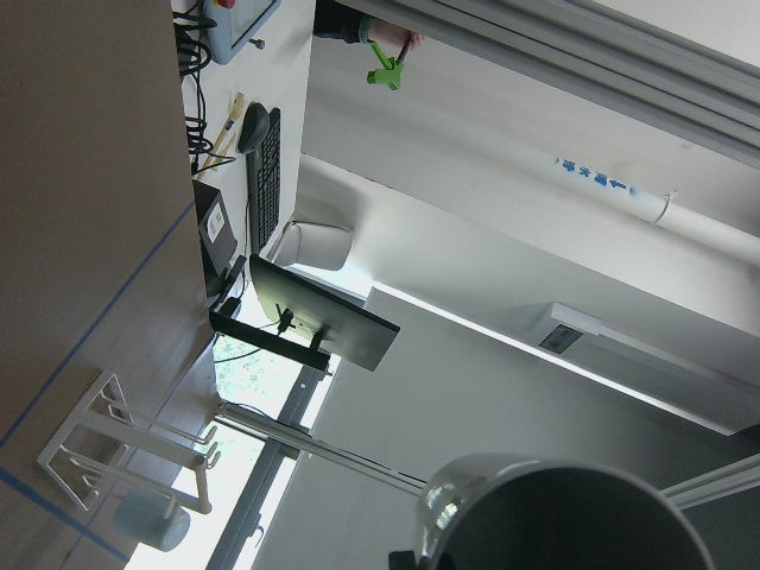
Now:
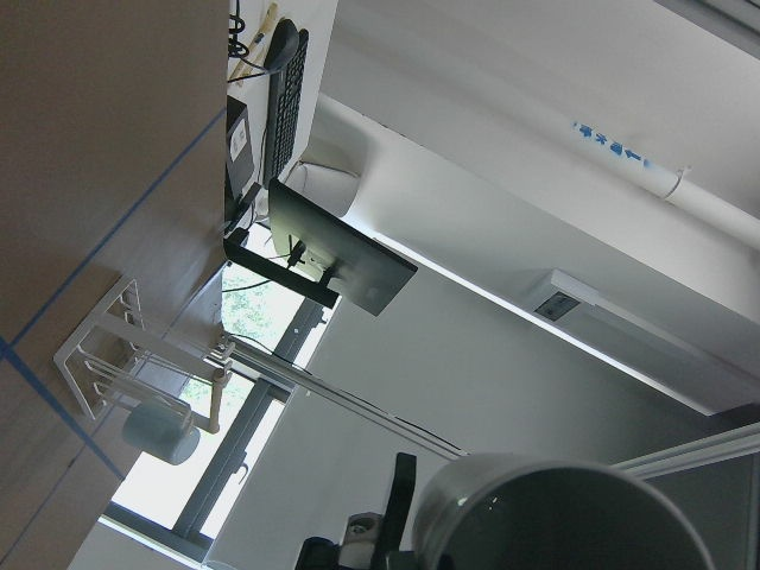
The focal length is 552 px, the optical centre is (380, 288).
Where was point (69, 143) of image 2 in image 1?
[32, 265]
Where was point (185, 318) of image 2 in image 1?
[177, 396]
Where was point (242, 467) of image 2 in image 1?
[258, 530]
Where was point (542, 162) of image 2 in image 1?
[528, 199]
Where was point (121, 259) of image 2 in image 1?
[100, 356]
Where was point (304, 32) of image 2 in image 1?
[276, 111]
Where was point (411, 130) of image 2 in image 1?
[397, 181]
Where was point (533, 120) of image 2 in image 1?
[516, 160]
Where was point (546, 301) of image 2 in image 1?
[550, 334]
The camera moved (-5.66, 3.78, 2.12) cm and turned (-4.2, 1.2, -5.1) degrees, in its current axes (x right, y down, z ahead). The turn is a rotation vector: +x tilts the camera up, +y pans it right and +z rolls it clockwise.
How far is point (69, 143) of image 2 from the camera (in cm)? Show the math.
In image 1: (32, 265)
Lens distortion: small
Corrected for the turn = (32, 265) rotated by (4.2, -1.2, 5.1) degrees = (18, 192)
Disparity in x = 18 - 69 = -51 px
Pixels from centre = 18 - 380 = -362 px
Depth = (focal length * move right - pixels from centre * move ahead) / disparity = (552 * (-5.66) - (-362) * 2.12) / (-51) = (-3124.32 - (-767.44)) / (-51) = -2356.88 / (-51) = 46.2 cm
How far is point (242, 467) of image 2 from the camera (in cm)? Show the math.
In image 1: (258, 530)
Lens distortion: small
Corrected for the turn = (258, 530) rotated by (4.2, -1.2, 5.1) degrees = (231, 472)
Disparity in x = 231 - 242 = -11 px
Pixels from centre = 231 - 380 = -149 px
Depth = (focal length * move right - pixels from centre * move ahead) / disparity = (552 * (-5.66) - (-149) * 2.12) / (-11) = (-3124.32 - (-315.88)) / (-11) = -2808.44 / (-11) = 255.3 cm
